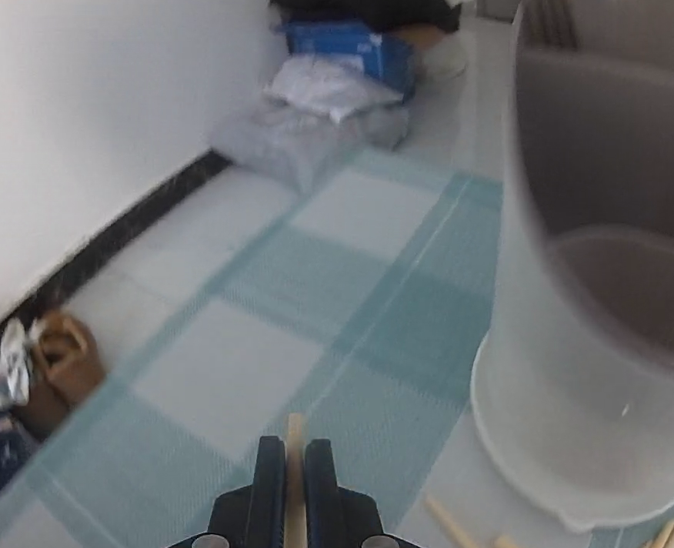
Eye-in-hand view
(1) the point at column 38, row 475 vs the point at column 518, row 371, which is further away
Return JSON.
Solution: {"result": "point at column 38, row 475"}
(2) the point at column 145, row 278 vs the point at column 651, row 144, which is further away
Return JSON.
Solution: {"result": "point at column 145, row 278"}
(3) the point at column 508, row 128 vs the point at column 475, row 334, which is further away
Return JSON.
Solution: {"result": "point at column 475, row 334"}
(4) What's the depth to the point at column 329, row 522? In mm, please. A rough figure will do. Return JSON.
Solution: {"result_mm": 82}
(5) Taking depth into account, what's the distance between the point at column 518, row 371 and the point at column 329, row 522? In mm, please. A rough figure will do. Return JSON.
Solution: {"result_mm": 86}
